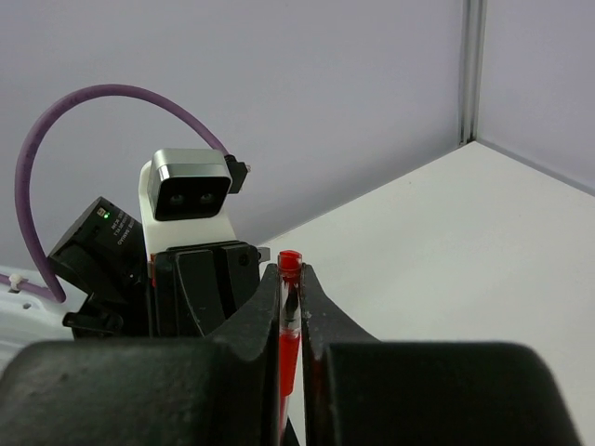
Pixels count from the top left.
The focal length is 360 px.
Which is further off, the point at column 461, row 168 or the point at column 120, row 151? point at column 461, row 168
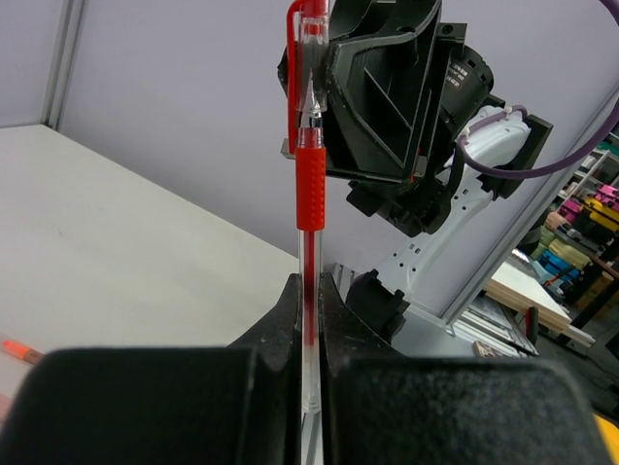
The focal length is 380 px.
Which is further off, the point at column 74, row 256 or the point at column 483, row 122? point at column 74, row 256
